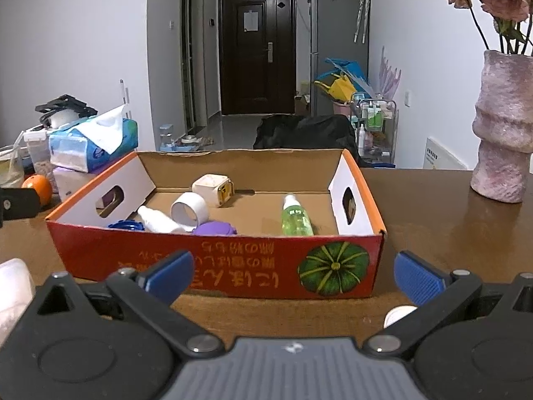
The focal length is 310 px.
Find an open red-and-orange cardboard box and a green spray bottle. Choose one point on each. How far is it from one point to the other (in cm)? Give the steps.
Open red-and-orange cardboard box: at (219, 260), depth ≈ 24.3 cm
Green spray bottle: at (296, 217), depth ≈ 33.8 cm
Gap in the image plane ≈ 6.8 cm
Depth gap = 33.8 - 24.3 = 9.5 cm
Distance = √(gap in the image plane² + depth gap²) = √(6.8² + 9.5²) = 11.7 cm
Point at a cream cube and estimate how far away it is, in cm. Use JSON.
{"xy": [213, 189], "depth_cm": 41.2}
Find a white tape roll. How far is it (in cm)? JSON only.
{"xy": [190, 208], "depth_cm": 34.3}
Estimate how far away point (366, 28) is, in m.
2.639
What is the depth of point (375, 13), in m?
2.383
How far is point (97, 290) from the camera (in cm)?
7.5
